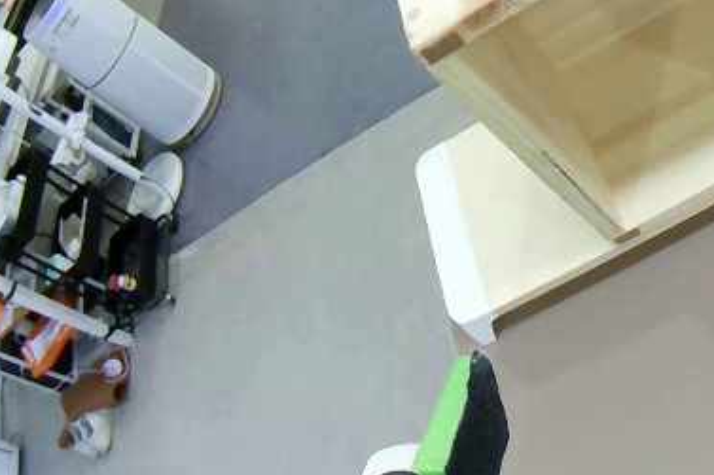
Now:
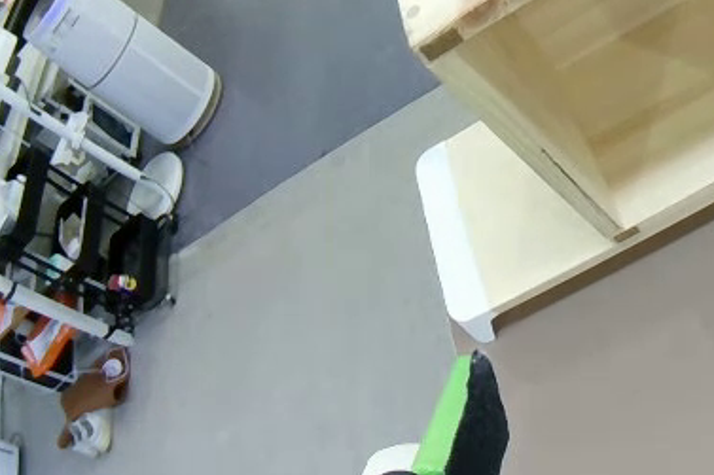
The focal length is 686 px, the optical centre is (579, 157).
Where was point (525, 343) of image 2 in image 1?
[526, 344]
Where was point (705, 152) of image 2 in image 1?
[706, 153]
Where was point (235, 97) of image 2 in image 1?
[235, 97]
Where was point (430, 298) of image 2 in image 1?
[431, 298]
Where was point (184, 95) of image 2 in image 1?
[184, 95]
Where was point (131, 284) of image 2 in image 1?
[131, 284]
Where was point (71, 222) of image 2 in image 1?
[71, 222]
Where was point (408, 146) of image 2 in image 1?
[408, 147]
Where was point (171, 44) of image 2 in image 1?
[171, 44]
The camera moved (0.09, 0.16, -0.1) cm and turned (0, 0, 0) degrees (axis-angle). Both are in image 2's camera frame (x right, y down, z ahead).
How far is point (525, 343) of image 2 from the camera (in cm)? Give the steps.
Match in image 1: (526, 344)
Lens distortion: small
Corrected for the turn = (526, 344) rotated by (0, 0, 0) degrees = (526, 344)
Parallax in x = 526 - 525 = 1 px, too small to triangulate
Estimated depth ~ 60.3 cm
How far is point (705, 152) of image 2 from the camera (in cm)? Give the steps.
Match in image 1: (706, 153)
Lens distortion: small
Corrected for the turn = (706, 153) rotated by (0, 0, 0) degrees = (706, 153)
Parallax in x = 706 - 705 = 1 px, too small to triangulate
Estimated depth ~ 53.9 cm
